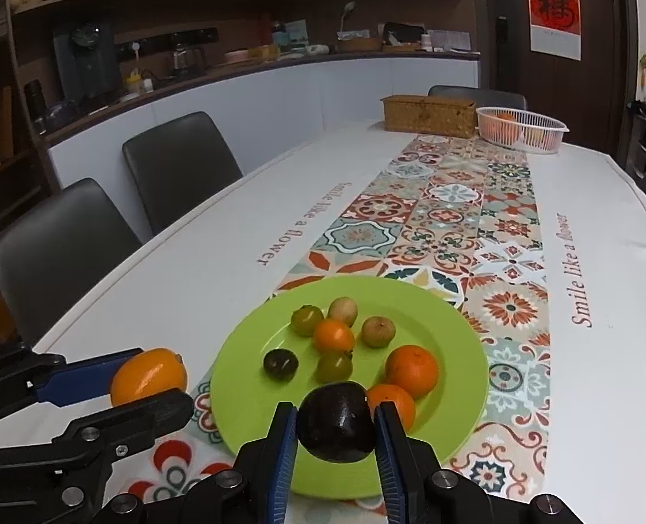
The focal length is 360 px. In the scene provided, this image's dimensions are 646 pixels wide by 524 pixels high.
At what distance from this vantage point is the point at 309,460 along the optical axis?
20.2 centimetres

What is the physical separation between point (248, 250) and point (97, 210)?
0.565m

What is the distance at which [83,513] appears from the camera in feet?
0.188

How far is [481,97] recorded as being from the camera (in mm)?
1045

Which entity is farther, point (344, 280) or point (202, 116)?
point (202, 116)

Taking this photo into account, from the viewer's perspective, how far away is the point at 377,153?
2.570 ft

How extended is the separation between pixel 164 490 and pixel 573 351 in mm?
364

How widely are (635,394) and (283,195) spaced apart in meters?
0.589

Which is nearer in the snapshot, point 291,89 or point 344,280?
point 344,280

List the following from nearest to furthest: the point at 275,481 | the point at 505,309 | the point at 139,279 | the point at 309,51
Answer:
the point at 275,481
the point at 505,309
the point at 139,279
the point at 309,51

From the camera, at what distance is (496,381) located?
0.248 meters

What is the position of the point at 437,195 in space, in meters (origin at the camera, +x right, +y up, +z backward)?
(0.183, 0.112, -0.551)

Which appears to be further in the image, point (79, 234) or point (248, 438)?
point (79, 234)

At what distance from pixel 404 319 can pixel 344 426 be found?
21.4 centimetres

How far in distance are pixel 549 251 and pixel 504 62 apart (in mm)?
1997

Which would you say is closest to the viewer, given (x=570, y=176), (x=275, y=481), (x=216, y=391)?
(x=275, y=481)

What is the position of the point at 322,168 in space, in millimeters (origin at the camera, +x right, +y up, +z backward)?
(-2, 198, -727)

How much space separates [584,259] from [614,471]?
11.61 inches

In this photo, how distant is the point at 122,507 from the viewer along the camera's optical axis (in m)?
0.056

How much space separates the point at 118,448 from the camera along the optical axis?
0.090 metres

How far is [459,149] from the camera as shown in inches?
30.47

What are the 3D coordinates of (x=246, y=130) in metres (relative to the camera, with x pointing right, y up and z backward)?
(-0.321, 0.565, -1.409)

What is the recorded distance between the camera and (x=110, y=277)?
0.470 meters
